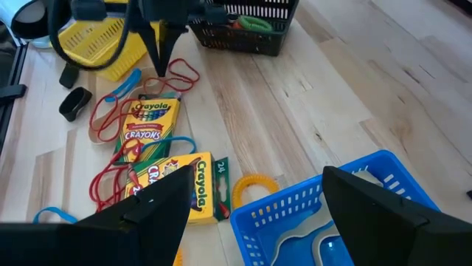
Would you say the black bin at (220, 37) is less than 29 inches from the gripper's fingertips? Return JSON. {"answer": true}
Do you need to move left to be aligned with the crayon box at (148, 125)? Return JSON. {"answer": true}
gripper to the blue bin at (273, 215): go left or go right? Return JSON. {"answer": "right"}
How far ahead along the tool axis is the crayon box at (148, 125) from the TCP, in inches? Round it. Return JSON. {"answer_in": 8}
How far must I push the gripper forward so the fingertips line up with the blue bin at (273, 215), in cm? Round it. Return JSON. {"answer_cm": 9}
